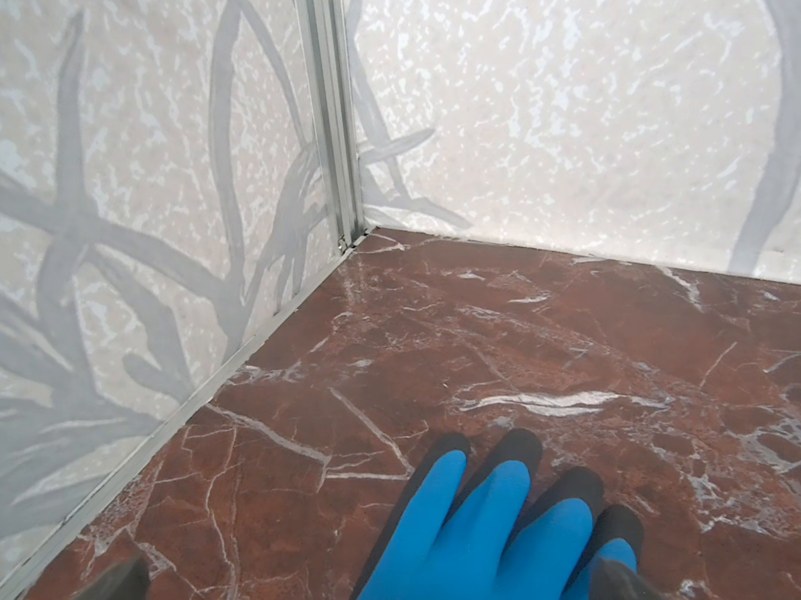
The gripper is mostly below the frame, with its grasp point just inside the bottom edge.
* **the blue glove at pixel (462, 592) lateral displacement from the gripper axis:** right 1.6 inches
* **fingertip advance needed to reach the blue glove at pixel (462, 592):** 2.2 inches
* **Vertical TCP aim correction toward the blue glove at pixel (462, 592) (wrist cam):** down
